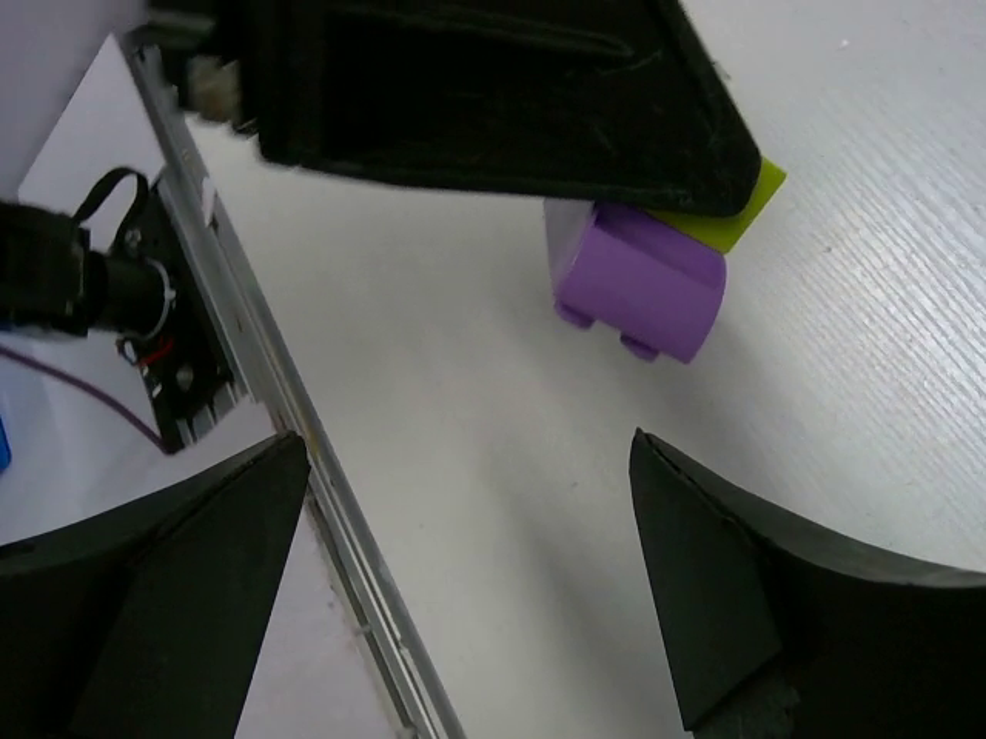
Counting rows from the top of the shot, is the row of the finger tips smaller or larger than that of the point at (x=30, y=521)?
smaller
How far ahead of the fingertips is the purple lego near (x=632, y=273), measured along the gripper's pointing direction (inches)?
0.3 inches
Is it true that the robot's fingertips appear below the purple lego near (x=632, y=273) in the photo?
yes
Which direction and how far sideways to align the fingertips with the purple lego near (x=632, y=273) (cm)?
right 3.3 centimetres
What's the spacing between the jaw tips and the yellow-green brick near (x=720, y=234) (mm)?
75 millimetres
